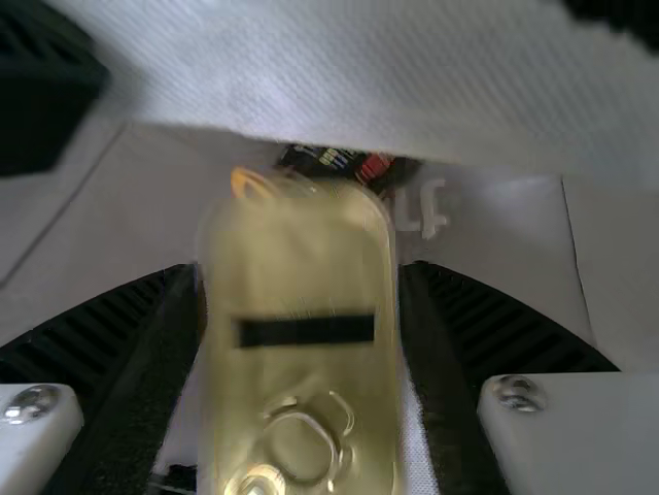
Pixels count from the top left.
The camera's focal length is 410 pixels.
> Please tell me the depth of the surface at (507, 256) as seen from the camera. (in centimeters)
I'd estimate 24.5 cm.
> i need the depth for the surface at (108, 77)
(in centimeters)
About 6.2 cm from the camera.
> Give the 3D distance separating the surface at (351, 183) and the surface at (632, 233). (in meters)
They're about 0.170 m apart.
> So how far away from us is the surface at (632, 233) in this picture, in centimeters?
Its depth is about 23.7 cm.
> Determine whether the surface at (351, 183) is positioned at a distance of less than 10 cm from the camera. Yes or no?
no
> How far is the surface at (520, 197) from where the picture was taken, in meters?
Somewhere near 0.256 m.
